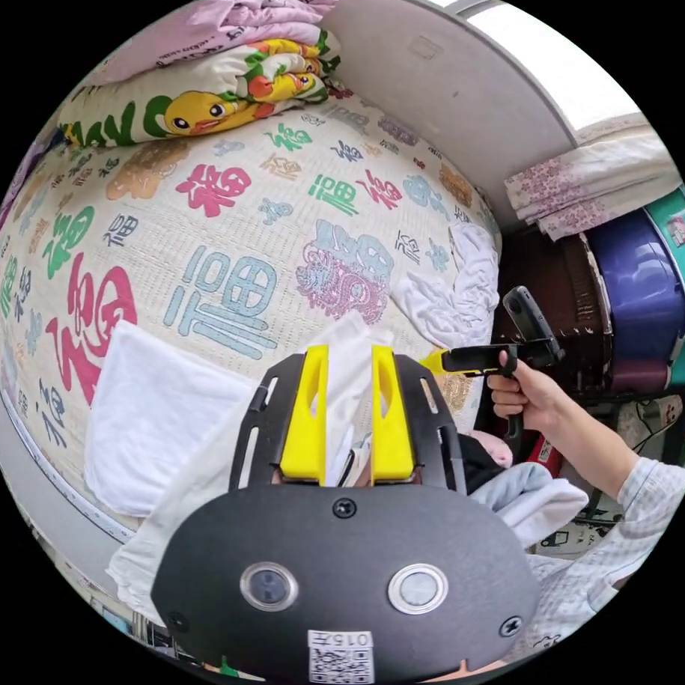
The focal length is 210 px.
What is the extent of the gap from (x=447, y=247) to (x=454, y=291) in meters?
0.123

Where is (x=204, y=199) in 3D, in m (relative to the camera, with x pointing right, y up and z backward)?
(-0.216, 0.219, -0.238)

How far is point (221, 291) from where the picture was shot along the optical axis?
0.807 ft

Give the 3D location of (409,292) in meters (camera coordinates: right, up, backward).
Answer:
(0.120, 0.091, -0.363)

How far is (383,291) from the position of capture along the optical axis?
34.9 centimetres

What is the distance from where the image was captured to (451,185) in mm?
531

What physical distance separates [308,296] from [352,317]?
71 millimetres

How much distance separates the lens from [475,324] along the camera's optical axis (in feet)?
1.413

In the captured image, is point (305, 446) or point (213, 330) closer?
point (305, 446)

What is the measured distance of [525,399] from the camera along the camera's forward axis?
0.178 m

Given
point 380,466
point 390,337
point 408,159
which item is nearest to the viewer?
point 380,466

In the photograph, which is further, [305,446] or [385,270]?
[385,270]

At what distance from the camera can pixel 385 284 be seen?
1.158 ft

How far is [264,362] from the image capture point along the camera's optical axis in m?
0.260

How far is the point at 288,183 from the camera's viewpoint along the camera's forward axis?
30.1 cm

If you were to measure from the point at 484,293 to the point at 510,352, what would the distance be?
0.373 metres

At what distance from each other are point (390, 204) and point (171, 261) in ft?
1.386

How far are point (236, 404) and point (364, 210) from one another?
1.288 feet

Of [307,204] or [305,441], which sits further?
[307,204]

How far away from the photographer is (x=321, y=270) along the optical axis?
0.307 m

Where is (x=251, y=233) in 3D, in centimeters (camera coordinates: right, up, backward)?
(-13.4, 15.8, -26.9)

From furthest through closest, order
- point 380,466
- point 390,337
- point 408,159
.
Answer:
point 408,159, point 390,337, point 380,466

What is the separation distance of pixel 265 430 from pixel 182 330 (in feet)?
0.758
